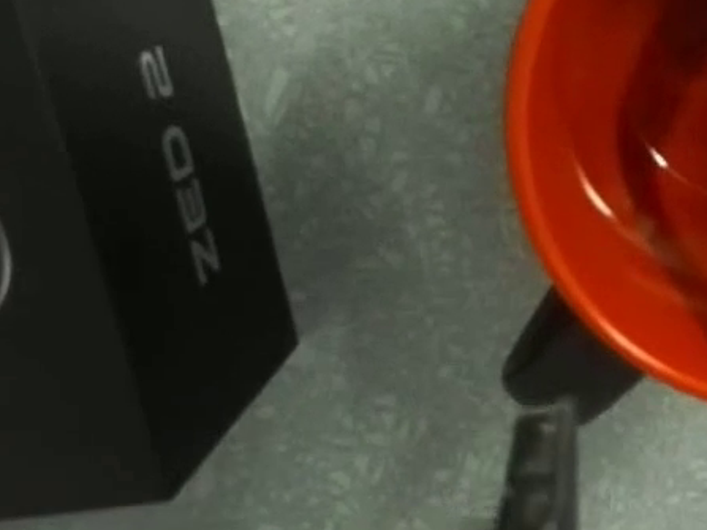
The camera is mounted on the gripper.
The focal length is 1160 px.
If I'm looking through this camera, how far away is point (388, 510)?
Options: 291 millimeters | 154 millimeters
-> 291 millimeters
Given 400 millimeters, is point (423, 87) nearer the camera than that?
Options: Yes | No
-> Yes
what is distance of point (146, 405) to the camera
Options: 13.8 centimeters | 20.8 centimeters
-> 20.8 centimeters
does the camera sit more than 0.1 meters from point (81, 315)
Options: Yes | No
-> Yes
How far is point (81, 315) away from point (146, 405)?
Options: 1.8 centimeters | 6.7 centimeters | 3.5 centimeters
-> 1.8 centimeters
